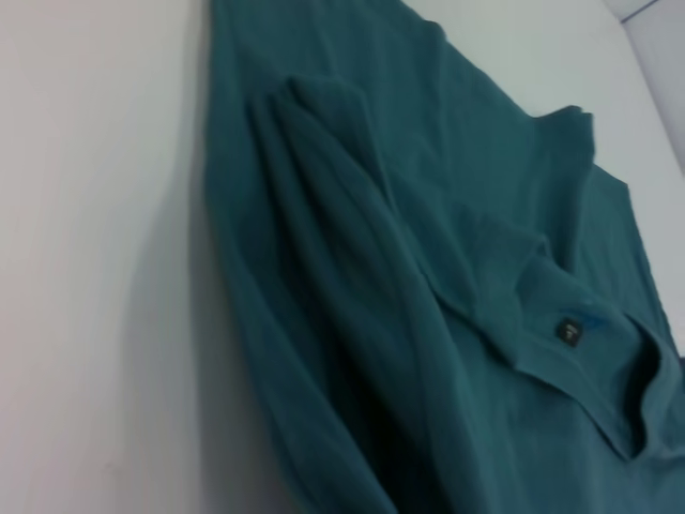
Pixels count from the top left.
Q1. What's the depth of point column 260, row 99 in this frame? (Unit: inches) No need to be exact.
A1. It's about 11 in away.

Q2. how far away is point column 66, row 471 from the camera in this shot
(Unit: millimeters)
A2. About 166 mm from the camera.

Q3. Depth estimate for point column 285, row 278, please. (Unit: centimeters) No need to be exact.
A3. About 24 cm.

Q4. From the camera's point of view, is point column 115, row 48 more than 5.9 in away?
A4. Yes

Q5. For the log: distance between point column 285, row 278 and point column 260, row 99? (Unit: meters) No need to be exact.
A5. I get 0.08 m.

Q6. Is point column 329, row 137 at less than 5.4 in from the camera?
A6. No

